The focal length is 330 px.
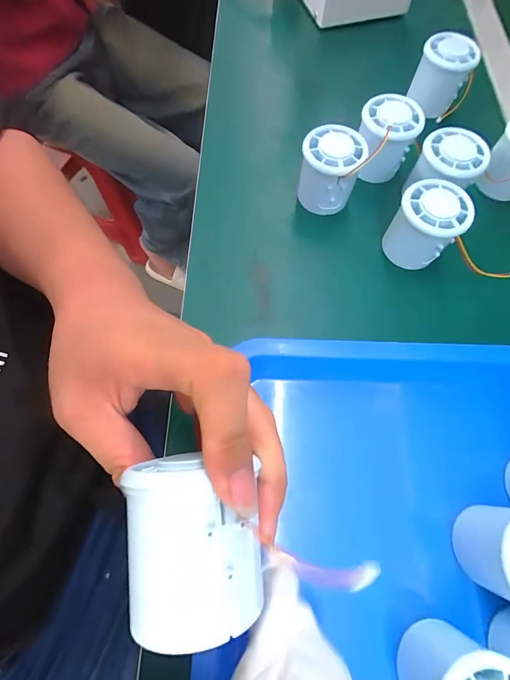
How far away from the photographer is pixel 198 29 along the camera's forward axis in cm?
74.1

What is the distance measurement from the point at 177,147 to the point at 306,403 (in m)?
0.640

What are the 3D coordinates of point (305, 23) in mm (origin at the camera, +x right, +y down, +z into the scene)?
(68, -429, 449)

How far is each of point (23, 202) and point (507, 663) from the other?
15.56 inches

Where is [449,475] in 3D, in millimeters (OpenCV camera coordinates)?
(150, 105, 257)

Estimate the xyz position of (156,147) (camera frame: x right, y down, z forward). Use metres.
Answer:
(-0.202, -0.397, 0.684)

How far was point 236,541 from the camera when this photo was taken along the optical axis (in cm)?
12.0

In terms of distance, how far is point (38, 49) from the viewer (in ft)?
2.013

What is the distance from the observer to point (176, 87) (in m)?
0.759

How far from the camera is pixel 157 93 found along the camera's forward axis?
77.4 cm

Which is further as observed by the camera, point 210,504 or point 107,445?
point 107,445

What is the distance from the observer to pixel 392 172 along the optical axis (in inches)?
13.64

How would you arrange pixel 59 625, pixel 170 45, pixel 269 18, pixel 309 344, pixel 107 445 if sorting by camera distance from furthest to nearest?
pixel 170 45 > pixel 269 18 > pixel 59 625 > pixel 309 344 > pixel 107 445

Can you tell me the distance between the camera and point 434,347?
9.81 inches

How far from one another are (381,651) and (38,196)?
39.0 centimetres

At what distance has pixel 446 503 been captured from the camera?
252mm

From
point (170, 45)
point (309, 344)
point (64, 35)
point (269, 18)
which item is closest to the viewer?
point (309, 344)

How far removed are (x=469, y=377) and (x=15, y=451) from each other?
1.108ft

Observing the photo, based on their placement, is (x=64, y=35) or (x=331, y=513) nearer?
(x=331, y=513)

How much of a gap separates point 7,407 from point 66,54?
29.28 inches

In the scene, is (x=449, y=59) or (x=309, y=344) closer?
(x=309, y=344)

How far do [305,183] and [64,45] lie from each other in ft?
2.171

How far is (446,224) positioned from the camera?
0.877 feet
